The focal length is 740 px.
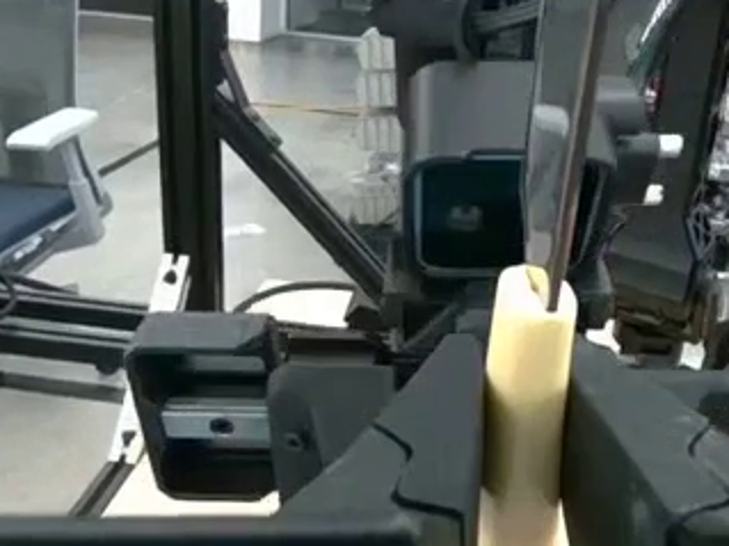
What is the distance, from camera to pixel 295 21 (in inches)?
211.67

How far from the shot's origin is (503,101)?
0.188m

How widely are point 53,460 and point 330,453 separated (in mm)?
1784

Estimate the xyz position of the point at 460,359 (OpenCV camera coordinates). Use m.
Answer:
(0.012, 0.011, 0.093)

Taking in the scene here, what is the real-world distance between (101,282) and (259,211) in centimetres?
92.6

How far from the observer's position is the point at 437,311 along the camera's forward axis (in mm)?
196

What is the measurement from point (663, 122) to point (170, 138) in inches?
13.61

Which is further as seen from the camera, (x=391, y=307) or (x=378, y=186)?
(x=378, y=186)

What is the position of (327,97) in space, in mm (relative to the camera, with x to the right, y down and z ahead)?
(-230, -1172, 4893)

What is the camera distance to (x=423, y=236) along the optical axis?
0.185 metres

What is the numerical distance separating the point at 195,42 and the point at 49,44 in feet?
5.615

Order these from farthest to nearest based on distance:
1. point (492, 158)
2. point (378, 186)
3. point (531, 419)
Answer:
point (378, 186) → point (492, 158) → point (531, 419)

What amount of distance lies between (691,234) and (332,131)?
4145 mm

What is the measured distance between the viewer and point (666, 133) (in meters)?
0.472

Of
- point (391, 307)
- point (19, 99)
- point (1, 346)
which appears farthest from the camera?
point (19, 99)

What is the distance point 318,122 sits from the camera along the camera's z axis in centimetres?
469.7

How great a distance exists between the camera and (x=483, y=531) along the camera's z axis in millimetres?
92

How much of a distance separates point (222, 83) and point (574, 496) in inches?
19.10

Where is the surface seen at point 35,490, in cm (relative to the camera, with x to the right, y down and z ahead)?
(-70.0, 46.4, 167.4)

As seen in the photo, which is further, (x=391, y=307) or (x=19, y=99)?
(x=19, y=99)

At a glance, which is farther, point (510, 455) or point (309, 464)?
point (309, 464)

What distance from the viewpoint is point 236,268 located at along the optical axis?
8.942 ft

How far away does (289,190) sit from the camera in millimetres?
543
